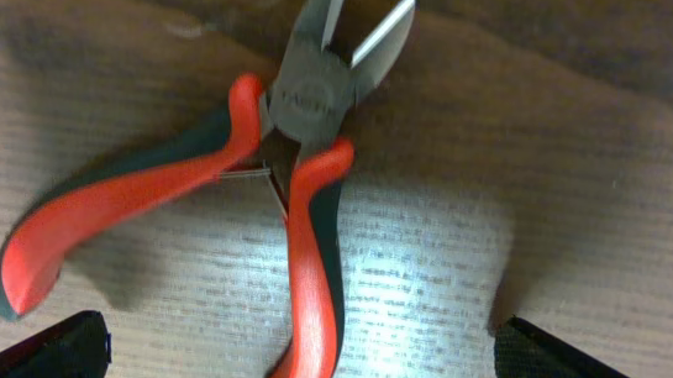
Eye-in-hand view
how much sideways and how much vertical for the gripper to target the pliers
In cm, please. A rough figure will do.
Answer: Right: 0 centimeters, up: 6 centimeters
